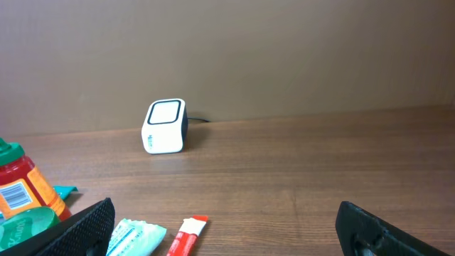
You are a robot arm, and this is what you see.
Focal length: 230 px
Please estimate how far the white cube-shaped scanner at (165, 127) lies ahead of the gripper tips along its pointing axis. Give it in millimeters. No need to be exact. About 387 mm.
Please estimate how far the green packet at (67, 190) lies ahead of the gripper tips along its pointing axis. Give it in millimeters. No need to be exact. About 249 mm.
Please estimate how far the bottle at (27, 193) lies ahead of the gripper tips along its pointing axis. Give it in millimeters. No need to be exact. About 143 mm.
